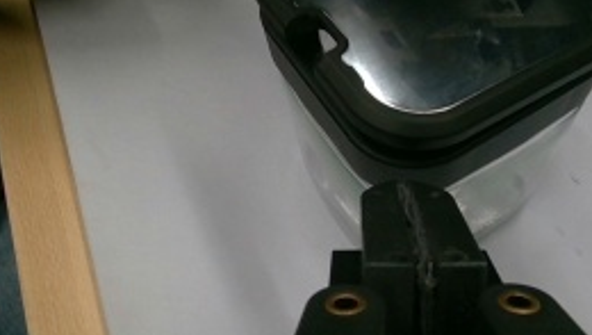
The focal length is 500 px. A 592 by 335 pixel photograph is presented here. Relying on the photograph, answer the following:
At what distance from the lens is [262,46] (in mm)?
236

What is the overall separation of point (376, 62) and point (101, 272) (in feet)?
0.447

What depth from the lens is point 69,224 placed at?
0.204m

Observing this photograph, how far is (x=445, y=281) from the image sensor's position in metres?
0.070

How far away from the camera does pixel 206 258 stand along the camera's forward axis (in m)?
0.188

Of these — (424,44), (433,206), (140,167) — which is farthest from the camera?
(140,167)

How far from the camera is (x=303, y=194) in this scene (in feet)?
0.640

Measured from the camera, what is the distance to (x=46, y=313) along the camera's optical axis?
18.7cm

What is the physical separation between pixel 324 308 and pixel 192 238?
0.431 ft

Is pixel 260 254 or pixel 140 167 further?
pixel 140 167

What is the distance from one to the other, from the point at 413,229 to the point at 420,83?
36 mm

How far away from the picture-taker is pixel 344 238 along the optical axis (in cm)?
18.3

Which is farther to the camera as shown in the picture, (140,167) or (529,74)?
(140,167)

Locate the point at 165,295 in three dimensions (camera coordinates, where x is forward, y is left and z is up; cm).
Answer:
(18.3, 4.6, -4.6)

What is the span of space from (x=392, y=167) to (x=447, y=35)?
40mm

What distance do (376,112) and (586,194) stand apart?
0.398 feet

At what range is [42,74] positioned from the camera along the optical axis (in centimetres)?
24.7

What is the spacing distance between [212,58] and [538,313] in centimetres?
20.0

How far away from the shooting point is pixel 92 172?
0.214 metres

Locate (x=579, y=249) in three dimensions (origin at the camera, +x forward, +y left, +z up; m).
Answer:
(0.166, -0.103, -0.030)

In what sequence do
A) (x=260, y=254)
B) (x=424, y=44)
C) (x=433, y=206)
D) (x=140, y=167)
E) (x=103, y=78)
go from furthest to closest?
(x=103, y=78) → (x=140, y=167) → (x=260, y=254) → (x=424, y=44) → (x=433, y=206)

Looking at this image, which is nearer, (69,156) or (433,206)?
(433,206)

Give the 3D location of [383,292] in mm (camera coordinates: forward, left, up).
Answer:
(75, -14, -19)
